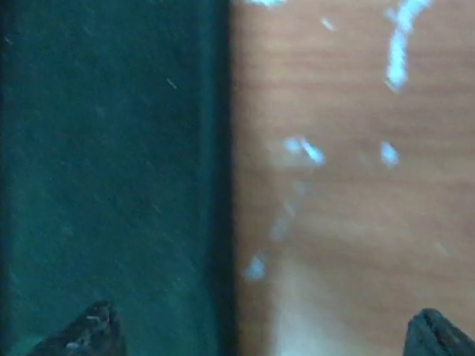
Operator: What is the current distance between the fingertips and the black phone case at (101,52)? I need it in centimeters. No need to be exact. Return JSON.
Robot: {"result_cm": 8}
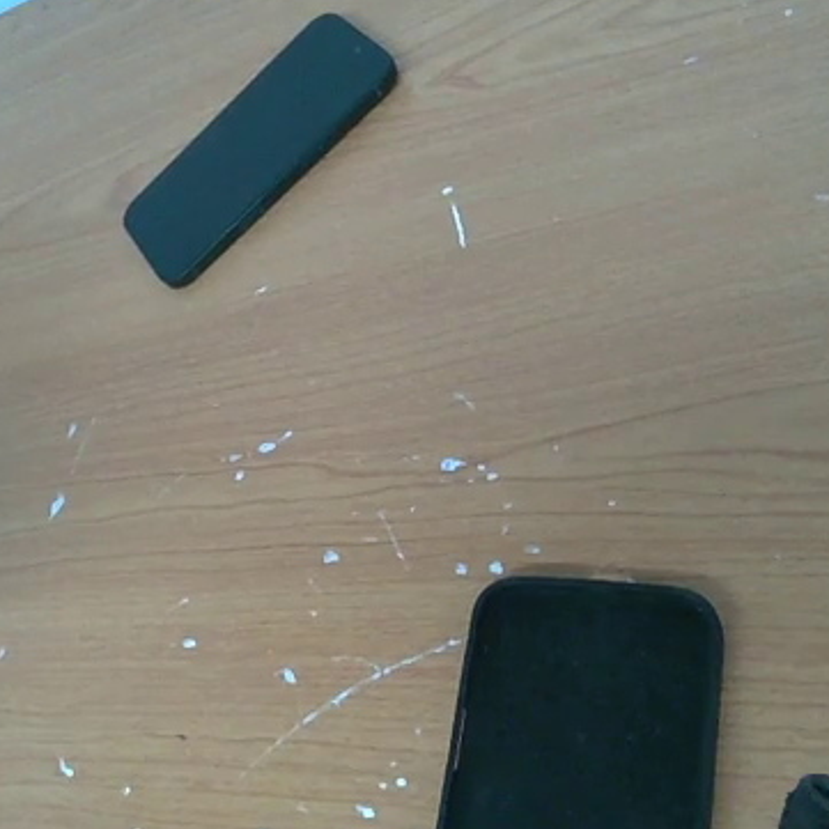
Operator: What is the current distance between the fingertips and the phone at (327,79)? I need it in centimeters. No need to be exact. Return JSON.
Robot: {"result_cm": 40}
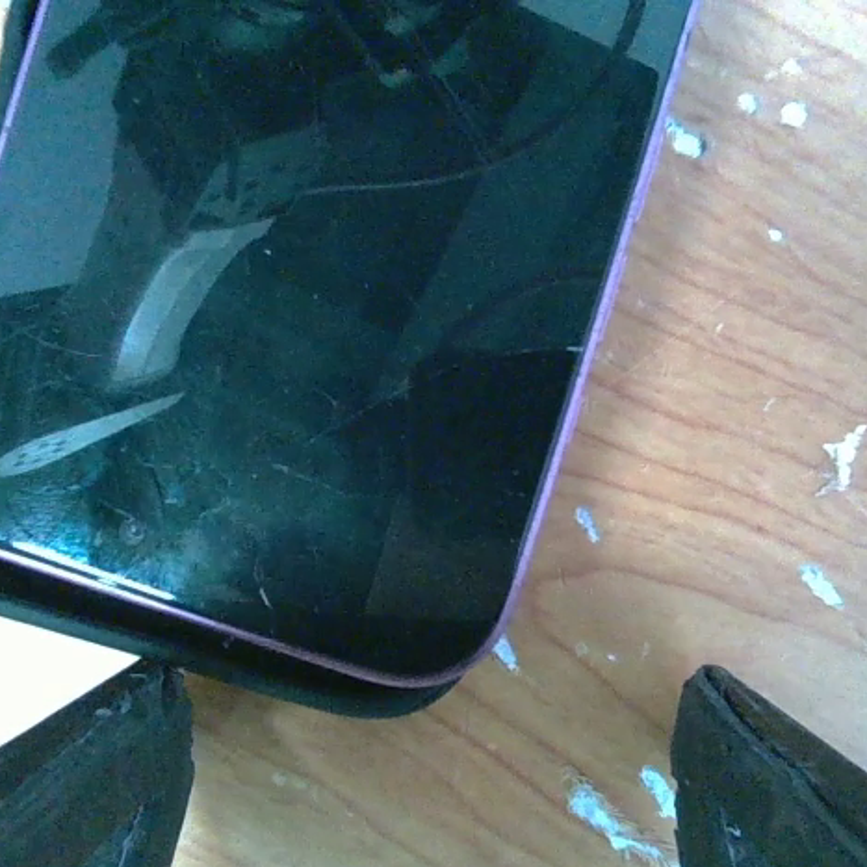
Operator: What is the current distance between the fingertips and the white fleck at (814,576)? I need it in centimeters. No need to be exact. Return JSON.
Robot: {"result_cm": 5}
